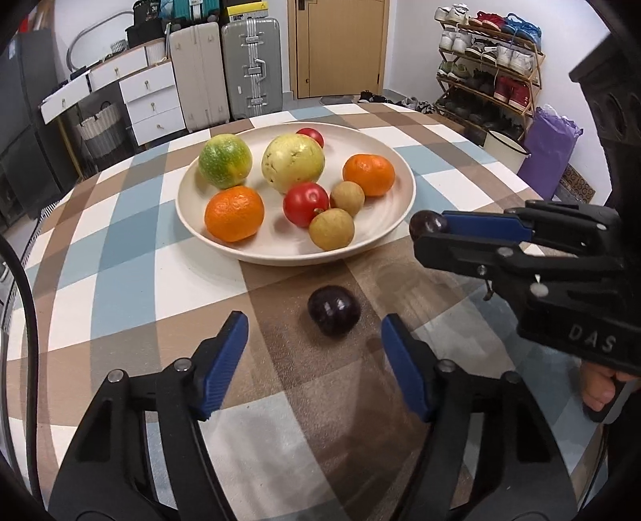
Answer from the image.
[request] How far does pixel x=498, y=316 lie from the point of view of this shot? Tell me briefly.
[reply] Approximately 5.3 inches.
[request] Depth reading at the checked tablecloth near x=120, y=249? Tell me briefly.
[reply] 6.5 inches, roughly.
[request] Length of the straight line joining pixel x=466, y=317 and the checked tablecloth near x=120, y=249? Tell me briefly.
[reply] I'd say 10.7 inches.
[request] Can you see whether pixel x=459, y=150 or pixel x=466, y=317 is farther from the camera? Tell me briefly.
[reply] Pixel x=459, y=150 lies farther out.
[request] Report the depth value at pixel x=173, y=113. Tell me briefly.
[reply] I'd say 45.1 inches.
[request] Estimate how far from the lens pixel x=244, y=290 is. Tell me briefly.
[reply] Close to 5.7 inches.
[request] Not the pixel distance, the real one: how far is pixel x=459, y=150 from pixel x=183, y=169? Tell me briefly.
[reply] My estimate is 14.4 inches.
[request] Find the depth of pixel x=333, y=134. Tell me briefly.
[reply] Approximately 9.9 inches.
